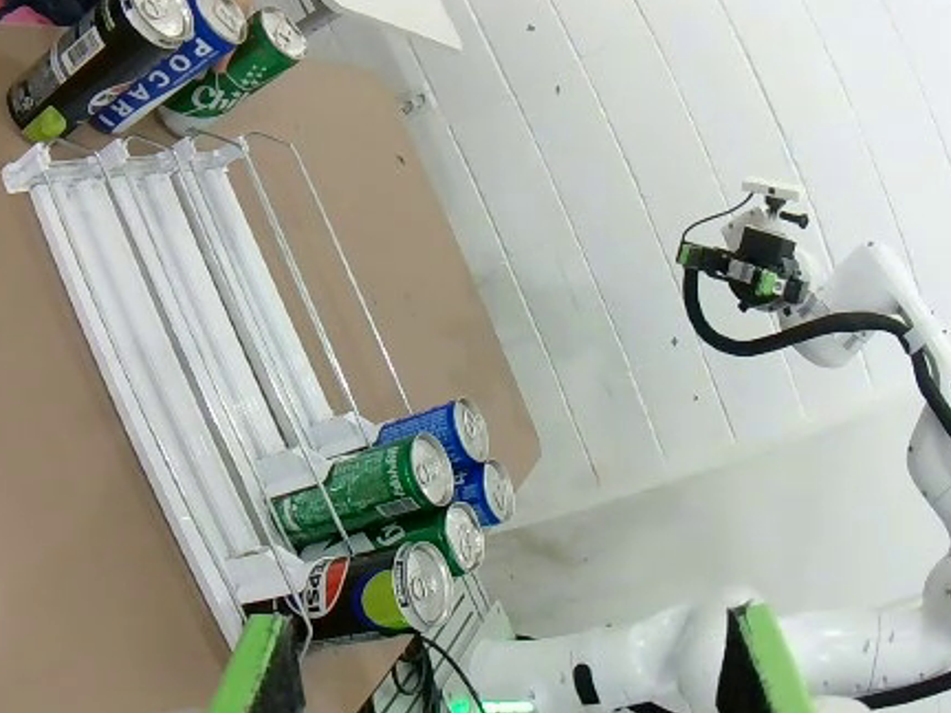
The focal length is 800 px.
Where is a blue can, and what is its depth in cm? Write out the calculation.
Pixel: (485, 485)
Edge pixels: (476, 467), (493, 524)
Apparent size = sqrt((493 - 476)^2 + (524 - 467)^2) = 59 px
Actual size: about 4.5 cm
Depth = focal length * actual size / apparent size = 800 * 4.5 / 59 = 61.0 cm
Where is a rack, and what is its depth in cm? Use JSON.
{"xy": [234, 425], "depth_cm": 57.6}
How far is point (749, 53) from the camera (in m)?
1.622
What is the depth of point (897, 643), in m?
0.751
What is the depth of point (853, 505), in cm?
175.9
